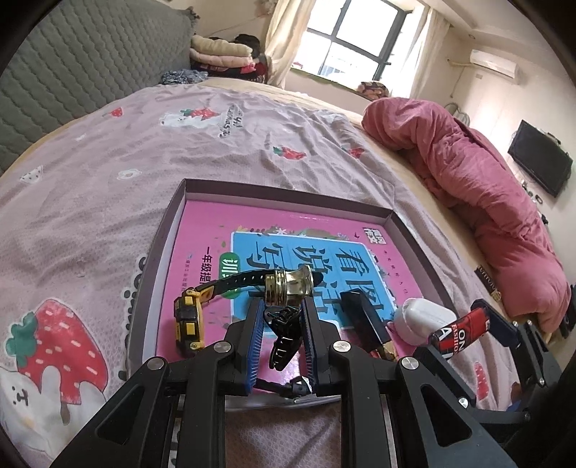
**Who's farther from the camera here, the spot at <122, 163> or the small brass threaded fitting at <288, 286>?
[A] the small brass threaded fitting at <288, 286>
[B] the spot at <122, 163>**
[B]

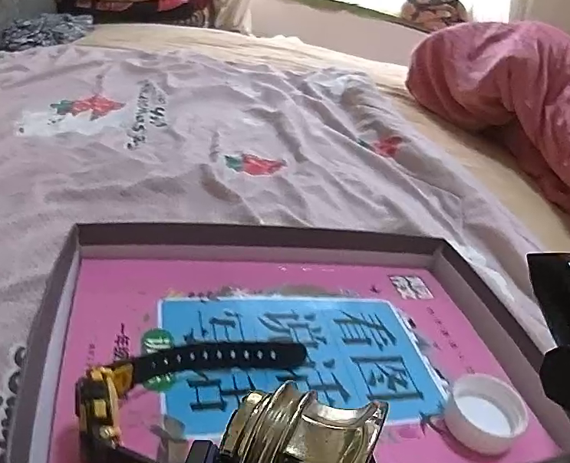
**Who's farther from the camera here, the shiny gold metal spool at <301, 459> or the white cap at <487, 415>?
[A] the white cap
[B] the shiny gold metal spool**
[A]

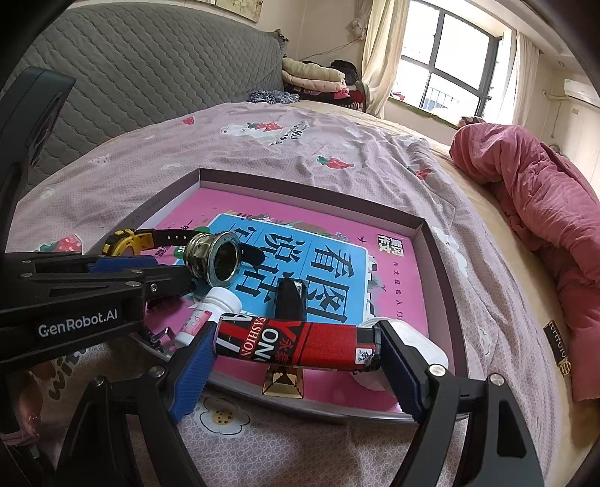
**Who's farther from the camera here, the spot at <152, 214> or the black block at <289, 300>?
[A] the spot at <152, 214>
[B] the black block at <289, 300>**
[A]

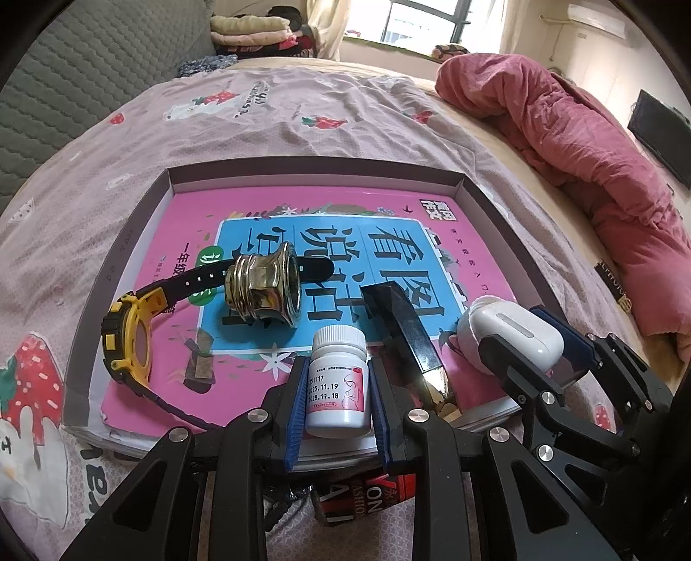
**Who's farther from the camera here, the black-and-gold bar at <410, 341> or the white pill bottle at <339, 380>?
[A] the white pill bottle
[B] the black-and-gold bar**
[B]

